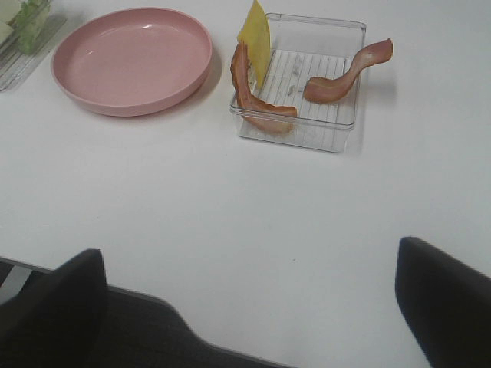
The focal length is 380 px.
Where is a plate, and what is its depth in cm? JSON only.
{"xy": [133, 61], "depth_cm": 51.6}
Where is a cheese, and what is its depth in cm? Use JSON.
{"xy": [255, 34], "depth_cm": 45.1}
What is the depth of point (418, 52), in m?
0.516
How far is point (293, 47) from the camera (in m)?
0.528
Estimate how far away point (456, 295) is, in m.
0.091
